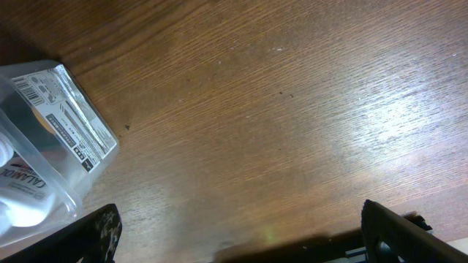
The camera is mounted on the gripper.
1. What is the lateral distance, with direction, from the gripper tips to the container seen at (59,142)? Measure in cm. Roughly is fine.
14 centimetres left, more or less.
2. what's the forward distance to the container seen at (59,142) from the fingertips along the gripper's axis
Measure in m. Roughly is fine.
I'd say 0.10 metres.
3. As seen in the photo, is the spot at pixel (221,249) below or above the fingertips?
The spot at pixel (221,249) appears below the fingertips in the photo.
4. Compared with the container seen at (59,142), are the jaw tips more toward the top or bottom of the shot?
The jaw tips are nearer the bottom of the shot than the container seen at (59,142).
